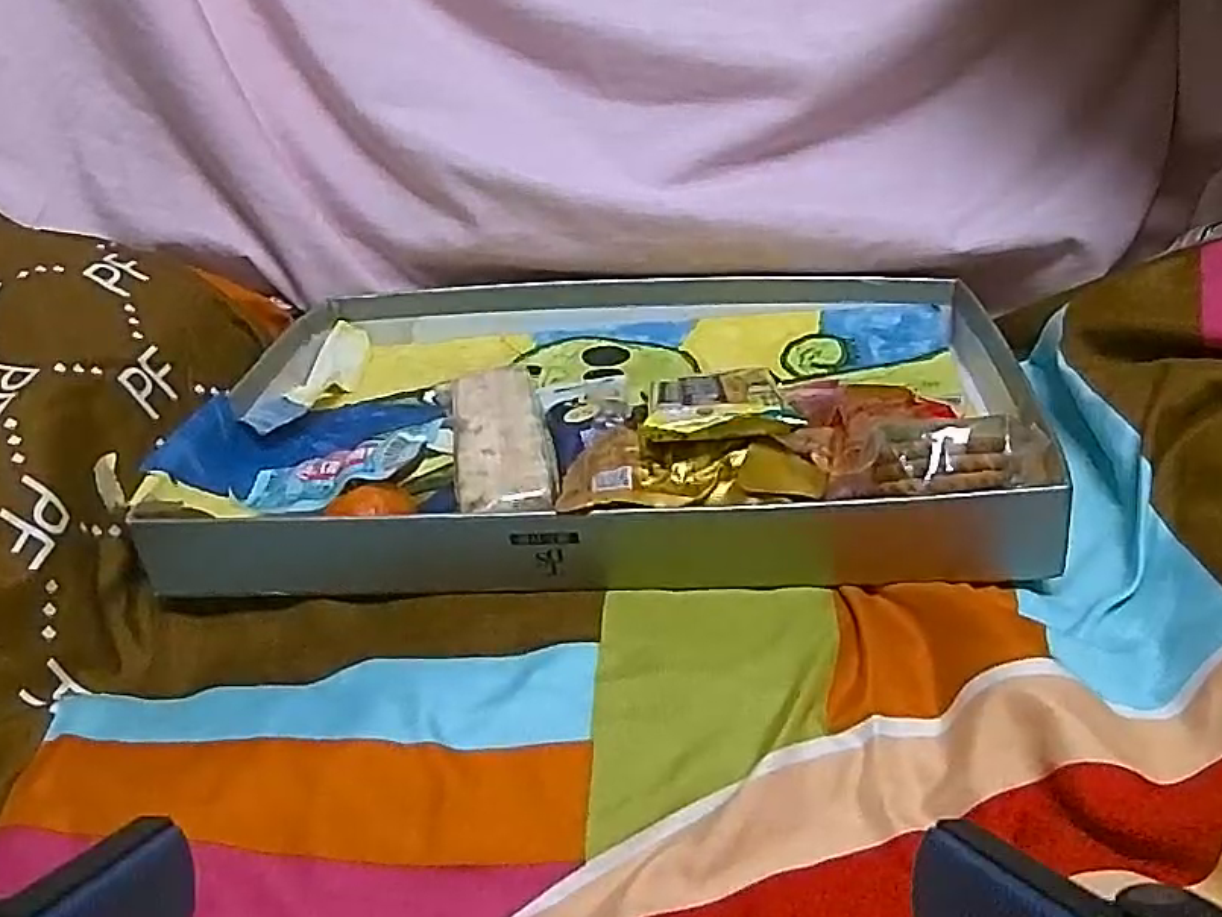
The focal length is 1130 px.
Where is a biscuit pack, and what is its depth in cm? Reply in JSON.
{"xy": [957, 456], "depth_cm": 35.4}
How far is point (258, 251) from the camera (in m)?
0.615
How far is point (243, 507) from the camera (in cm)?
45.0
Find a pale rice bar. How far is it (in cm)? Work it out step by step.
Pixel: (497, 445)
Opposite edges: (453, 445), (548, 438)
Apparent size = sqrt((548 - 453)**2 + (445 - 438)**2) = 95 px
Physical size ~ 3.8 cm
Distance = focal length * physical size / apparent size = 1130 * 3.8 / 95 = 45.2 cm
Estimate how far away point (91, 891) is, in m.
0.096
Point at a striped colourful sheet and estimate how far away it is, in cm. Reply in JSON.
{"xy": [699, 718], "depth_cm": 33.9}
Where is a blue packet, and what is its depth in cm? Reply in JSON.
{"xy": [334, 463], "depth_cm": 44.3}
